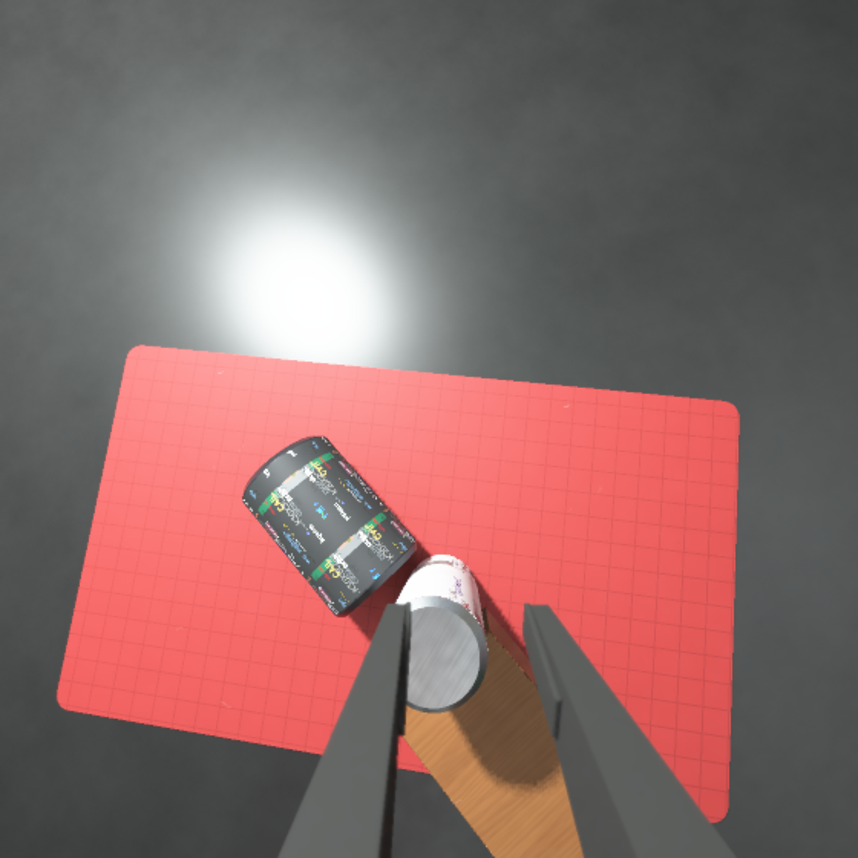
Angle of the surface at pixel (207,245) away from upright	90 deg
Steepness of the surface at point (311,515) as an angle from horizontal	5 deg
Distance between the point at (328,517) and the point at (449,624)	109 mm
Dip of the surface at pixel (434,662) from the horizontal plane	0 deg
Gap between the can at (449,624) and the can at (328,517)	11 mm
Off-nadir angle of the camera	9 deg
